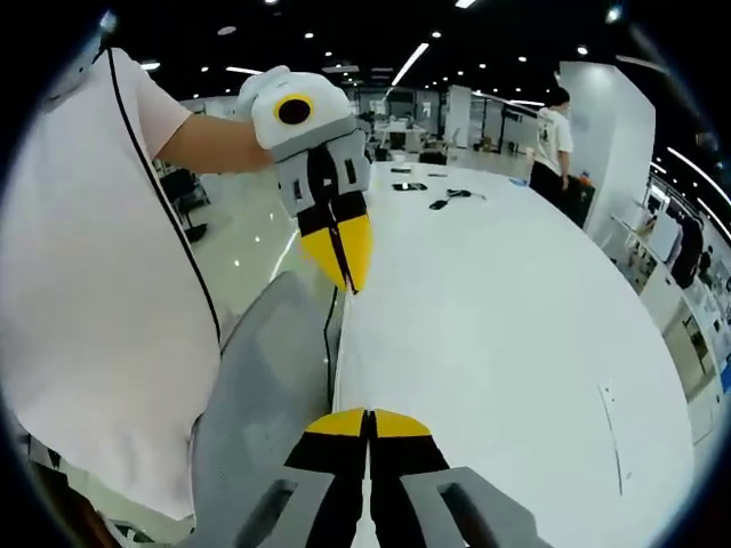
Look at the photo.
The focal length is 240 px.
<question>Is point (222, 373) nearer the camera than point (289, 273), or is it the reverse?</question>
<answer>Point (222, 373).</answer>
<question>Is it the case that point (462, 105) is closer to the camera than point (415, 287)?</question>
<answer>No.</answer>
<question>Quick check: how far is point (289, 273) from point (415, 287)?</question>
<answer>29.3 centimeters.</answer>
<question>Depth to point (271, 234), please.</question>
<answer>275.4 centimeters.</answer>
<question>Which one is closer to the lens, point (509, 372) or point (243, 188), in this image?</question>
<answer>Point (509, 372).</answer>
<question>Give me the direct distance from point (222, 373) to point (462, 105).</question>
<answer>721.0 centimeters.</answer>
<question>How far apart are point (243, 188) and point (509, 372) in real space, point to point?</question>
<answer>512.6 centimeters.</answer>
